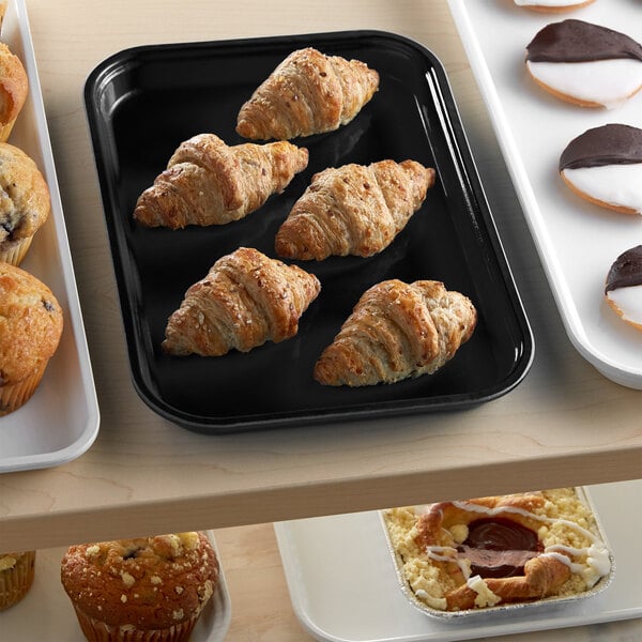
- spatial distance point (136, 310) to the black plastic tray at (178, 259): 5.7 centimeters.
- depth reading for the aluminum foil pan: 117.1 centimeters.
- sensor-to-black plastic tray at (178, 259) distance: 103.0 centimeters.
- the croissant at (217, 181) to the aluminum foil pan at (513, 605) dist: 35.5 centimeters.
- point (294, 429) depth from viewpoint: 95.3 centimeters.
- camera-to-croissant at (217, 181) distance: 104.3 centimeters.
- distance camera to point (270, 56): 112.8 centimeters.
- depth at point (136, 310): 98.6 centimeters.
